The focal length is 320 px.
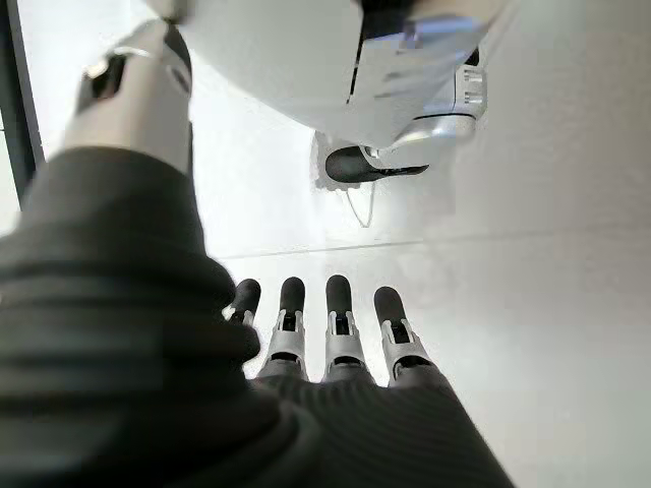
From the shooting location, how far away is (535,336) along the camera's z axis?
392 mm

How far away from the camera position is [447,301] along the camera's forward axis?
40.9 cm

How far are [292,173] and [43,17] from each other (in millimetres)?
349

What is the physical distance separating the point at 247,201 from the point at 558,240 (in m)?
0.39

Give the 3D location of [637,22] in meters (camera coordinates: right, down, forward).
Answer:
(0.376, -0.231, 0.365)

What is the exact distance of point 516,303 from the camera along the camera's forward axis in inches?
15.58

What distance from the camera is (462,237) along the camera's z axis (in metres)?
0.41

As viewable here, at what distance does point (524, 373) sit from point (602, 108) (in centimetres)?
32.3

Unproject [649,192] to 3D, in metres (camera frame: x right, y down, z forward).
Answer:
(0.390, -0.039, 0.369)

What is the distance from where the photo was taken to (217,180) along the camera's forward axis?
457 millimetres

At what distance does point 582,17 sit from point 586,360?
1.303 feet

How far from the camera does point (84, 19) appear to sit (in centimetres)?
38.9

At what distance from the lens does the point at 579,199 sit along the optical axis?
1.253 ft

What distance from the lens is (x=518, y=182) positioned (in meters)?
0.39

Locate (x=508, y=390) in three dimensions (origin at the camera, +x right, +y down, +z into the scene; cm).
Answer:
(24.7, 19.9, 39.7)

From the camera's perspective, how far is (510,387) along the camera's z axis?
396 millimetres

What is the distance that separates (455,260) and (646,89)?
281mm

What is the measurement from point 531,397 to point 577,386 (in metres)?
0.05
